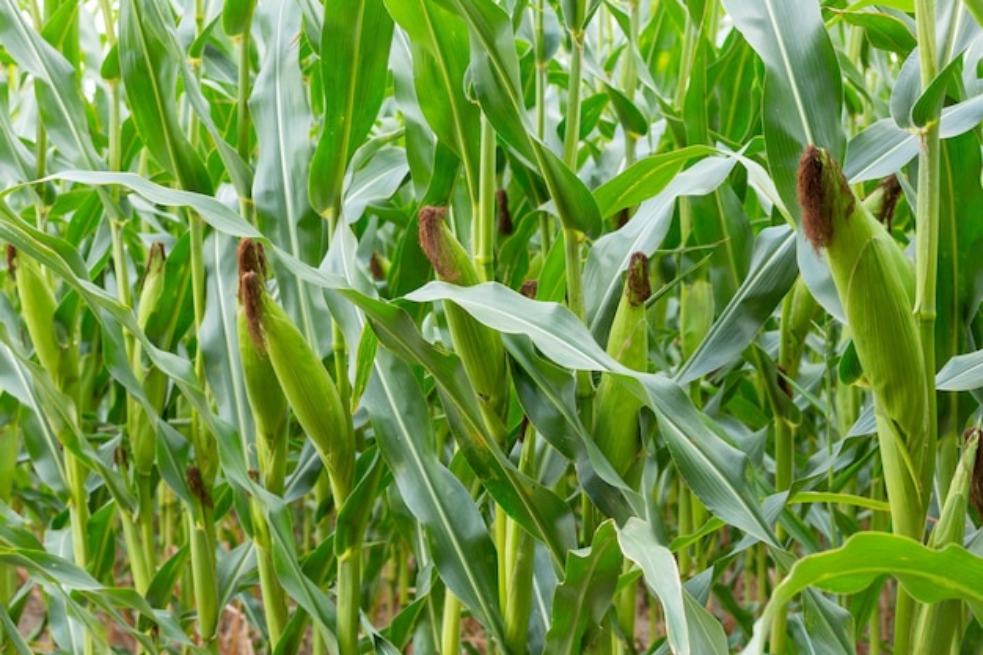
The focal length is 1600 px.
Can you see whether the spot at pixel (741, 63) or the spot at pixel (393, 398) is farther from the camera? the spot at pixel (741, 63)
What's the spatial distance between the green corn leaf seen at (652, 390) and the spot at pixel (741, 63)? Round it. 0.7m
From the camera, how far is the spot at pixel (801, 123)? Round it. 1.5m
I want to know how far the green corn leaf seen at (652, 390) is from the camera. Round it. 1.4m
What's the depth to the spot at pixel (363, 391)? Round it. 1.7m
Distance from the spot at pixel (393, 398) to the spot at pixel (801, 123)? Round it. 0.5m
